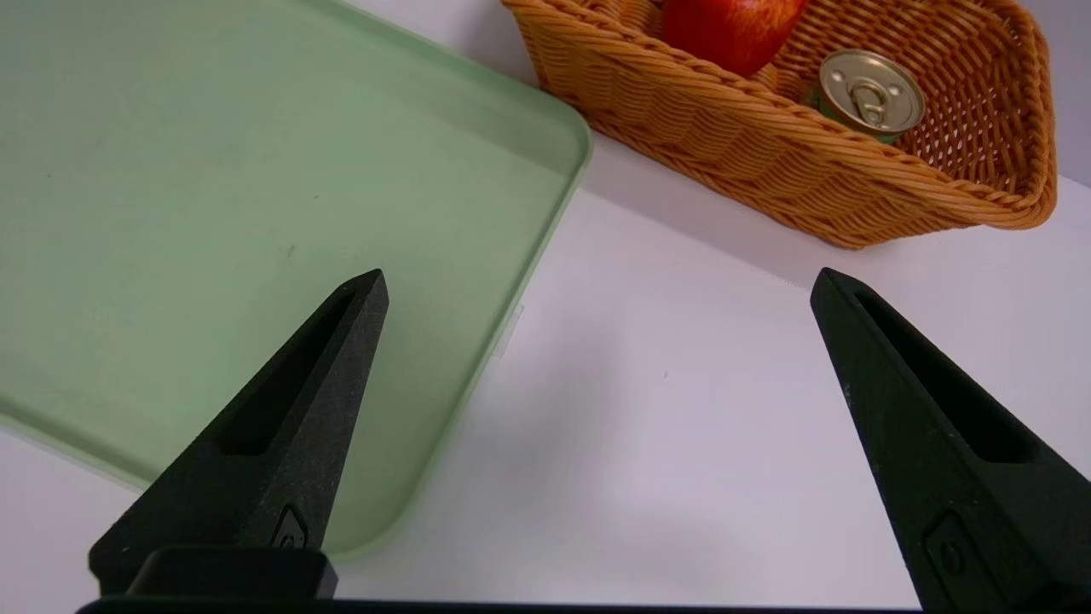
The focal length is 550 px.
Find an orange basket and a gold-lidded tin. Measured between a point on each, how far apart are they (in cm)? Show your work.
Orange basket: pixel (857, 190), depth ≈ 27.3 cm
Gold-lidded tin: pixel (869, 92), depth ≈ 33.3 cm
Offset in the image plane ≈ 8.4 cm
Depth offset = 33.3 - 27.3 = 6.0 cm
Distance = sqrt(offset in the image plane^2 + depth offset^2) = sqrt(8.4^2 + 6.0^2) = 10.3 cm
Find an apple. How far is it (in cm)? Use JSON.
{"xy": [733, 32], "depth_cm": 31.2}
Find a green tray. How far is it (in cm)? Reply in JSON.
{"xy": [259, 150], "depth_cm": 28.5}
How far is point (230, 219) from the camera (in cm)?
26.4
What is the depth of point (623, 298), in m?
0.29
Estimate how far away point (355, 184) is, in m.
0.29
